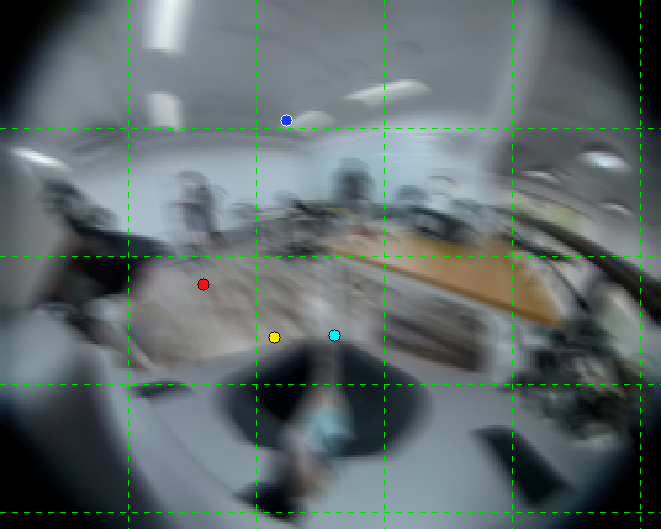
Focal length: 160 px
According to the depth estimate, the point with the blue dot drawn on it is 4.0 m from the camera.
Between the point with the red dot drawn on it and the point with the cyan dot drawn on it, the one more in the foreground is the point with the cyan dot drawn on it.
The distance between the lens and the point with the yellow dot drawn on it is 1.2 m.
